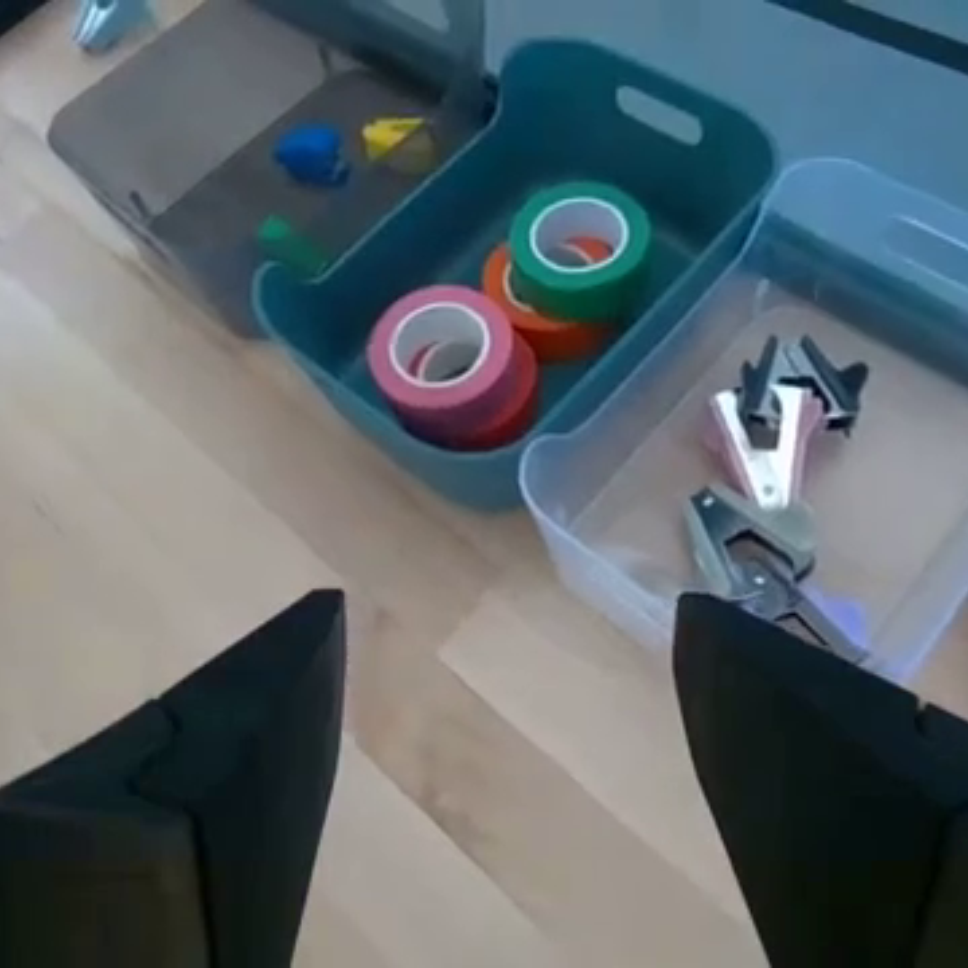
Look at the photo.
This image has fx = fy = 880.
Prompt: How far would the fingers have to move in a straight line to touch the teal bin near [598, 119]? [centimeters]
Response: 37.0 centimetres

